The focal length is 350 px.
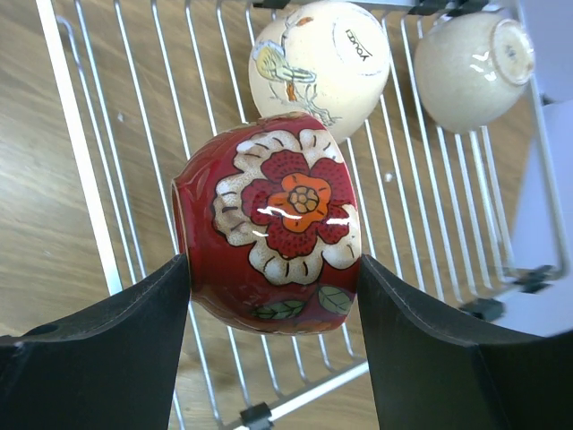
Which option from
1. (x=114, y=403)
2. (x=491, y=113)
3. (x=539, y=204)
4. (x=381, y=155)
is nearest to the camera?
(x=114, y=403)

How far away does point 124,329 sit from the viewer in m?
0.09

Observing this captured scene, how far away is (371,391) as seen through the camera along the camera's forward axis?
35.9 cm

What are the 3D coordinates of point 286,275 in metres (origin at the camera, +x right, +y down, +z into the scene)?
(-0.001, 0.022, 0.134)

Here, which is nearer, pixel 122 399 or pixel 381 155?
pixel 122 399

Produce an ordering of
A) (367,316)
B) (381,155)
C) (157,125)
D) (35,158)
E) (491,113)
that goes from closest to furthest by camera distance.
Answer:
1. (367,316)
2. (35,158)
3. (157,125)
4. (491,113)
5. (381,155)

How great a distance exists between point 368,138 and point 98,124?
255 mm

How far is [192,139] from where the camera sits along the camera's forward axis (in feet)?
0.96

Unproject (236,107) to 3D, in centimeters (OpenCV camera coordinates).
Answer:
(-4.6, -9.8, 31.3)

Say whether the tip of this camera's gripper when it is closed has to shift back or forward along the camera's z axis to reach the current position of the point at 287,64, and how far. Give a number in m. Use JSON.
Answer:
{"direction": "forward", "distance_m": 0.092}

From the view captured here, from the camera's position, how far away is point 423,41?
344 millimetres

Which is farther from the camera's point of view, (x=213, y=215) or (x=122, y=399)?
(x=213, y=215)

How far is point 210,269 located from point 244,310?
0.071ft

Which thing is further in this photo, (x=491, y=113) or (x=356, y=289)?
(x=491, y=113)

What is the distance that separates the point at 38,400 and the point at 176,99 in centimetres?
26.7

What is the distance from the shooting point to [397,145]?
39.4cm

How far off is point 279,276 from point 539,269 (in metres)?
0.35

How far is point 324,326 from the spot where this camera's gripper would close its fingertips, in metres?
0.04

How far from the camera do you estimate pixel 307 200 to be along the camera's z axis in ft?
0.44

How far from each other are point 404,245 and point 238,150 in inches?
11.53

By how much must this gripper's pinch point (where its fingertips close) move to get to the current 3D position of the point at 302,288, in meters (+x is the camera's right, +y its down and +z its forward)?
(0.011, 0.008, -0.012)

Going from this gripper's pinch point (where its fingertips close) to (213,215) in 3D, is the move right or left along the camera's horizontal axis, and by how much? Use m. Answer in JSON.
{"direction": "left", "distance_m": 0.023}

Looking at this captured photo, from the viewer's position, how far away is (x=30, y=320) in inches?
9.42

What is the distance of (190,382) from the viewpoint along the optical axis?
28.2 cm

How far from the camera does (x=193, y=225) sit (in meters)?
0.14

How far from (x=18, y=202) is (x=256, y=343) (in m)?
0.21

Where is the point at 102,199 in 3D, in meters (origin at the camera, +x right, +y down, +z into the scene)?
(-0.140, -0.013, 0.262)
